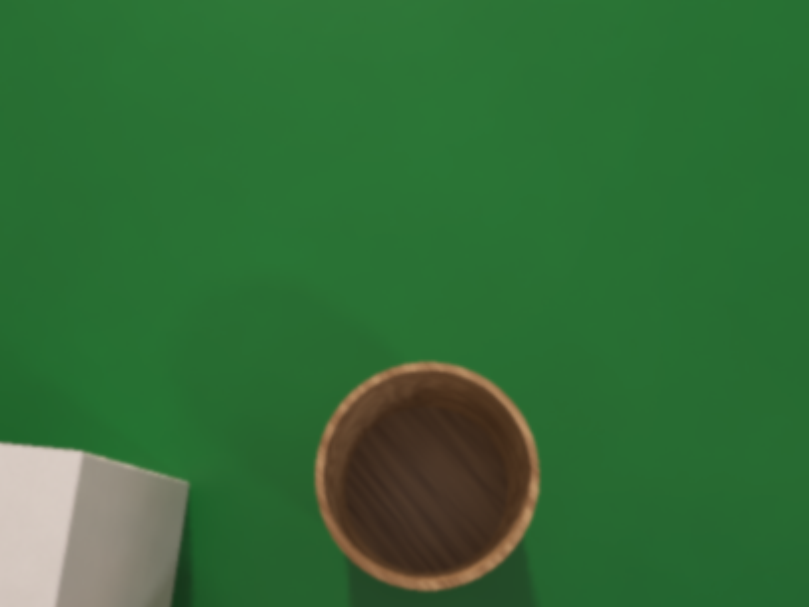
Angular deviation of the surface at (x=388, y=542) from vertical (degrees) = 90
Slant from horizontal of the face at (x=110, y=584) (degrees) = 90
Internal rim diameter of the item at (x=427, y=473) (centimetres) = 5.6
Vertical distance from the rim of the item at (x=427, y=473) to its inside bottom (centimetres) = 7.3
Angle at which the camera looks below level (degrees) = 77
